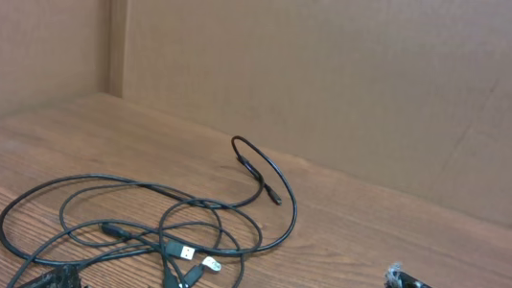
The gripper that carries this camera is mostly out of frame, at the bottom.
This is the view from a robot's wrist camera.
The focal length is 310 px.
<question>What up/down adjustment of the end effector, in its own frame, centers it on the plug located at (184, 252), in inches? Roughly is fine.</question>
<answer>6 down</answer>
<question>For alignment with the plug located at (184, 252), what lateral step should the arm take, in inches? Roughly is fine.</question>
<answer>2 to the left</answer>
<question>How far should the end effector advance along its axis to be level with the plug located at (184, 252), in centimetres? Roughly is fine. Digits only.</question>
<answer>19</answer>
